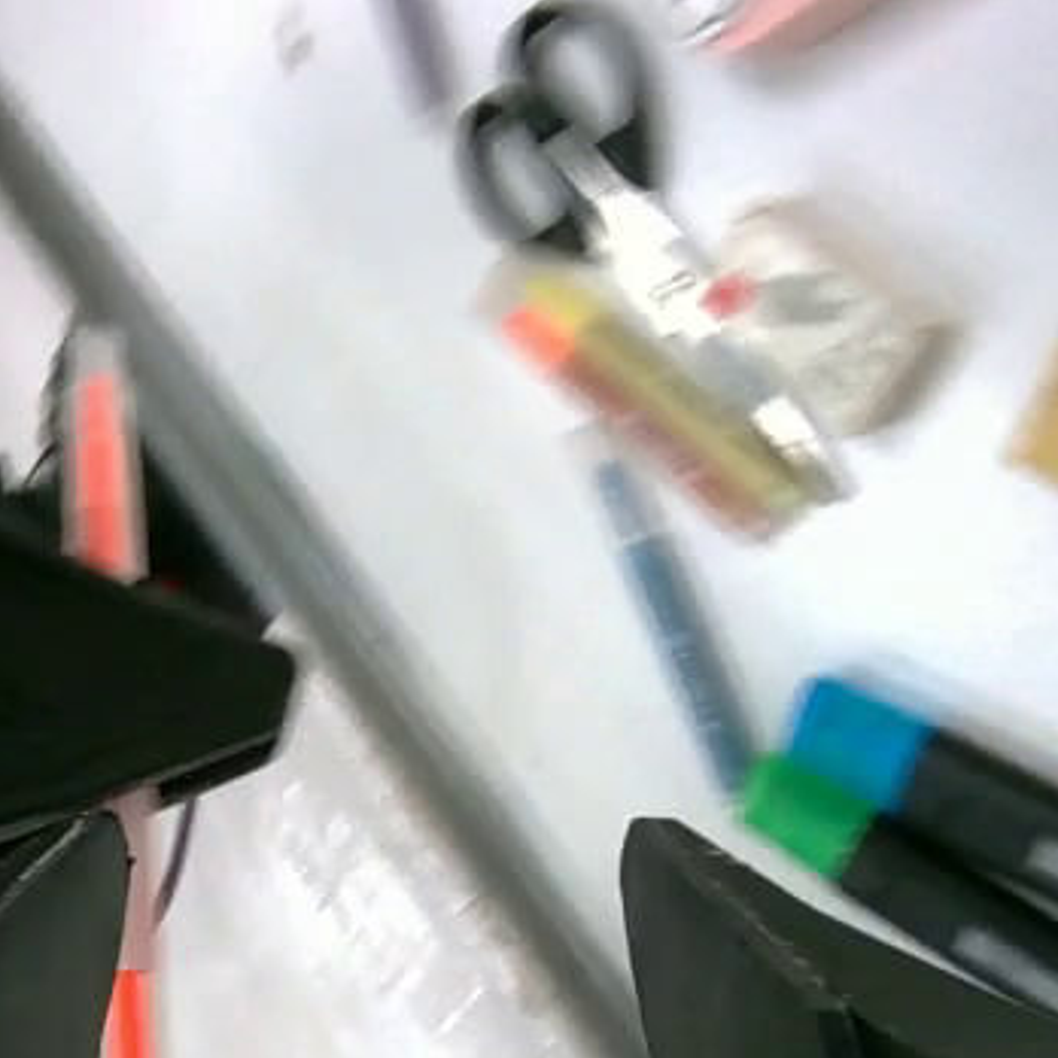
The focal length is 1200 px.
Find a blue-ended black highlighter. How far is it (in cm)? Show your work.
Pixel: (998, 816)
Edge pixels: (988, 867), (1034, 777)
Span in the image = √((1034 − 988)² + (867 − 777)²) = 101 px
Real span ≈ 2.4 cm
Depth = focal length × real span ÷ span in the image = 1200 × 2.4 ÷ 101 = 28.5 cm
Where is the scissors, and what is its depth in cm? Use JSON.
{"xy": [579, 147], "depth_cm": 33.0}
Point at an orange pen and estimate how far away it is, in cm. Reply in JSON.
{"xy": [98, 451], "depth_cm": 18.4}
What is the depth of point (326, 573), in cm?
48.6
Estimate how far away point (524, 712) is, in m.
0.415
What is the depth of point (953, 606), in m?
0.286
